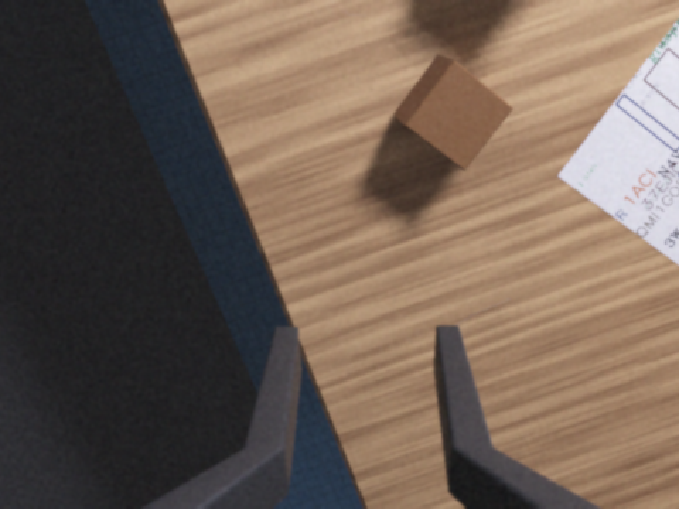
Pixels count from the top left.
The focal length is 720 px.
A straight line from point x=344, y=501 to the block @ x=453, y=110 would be 1.28m long.
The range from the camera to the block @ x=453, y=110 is 0.22m.
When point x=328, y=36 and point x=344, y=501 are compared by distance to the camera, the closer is point x=328, y=36.
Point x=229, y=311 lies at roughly 1.24m from the camera.
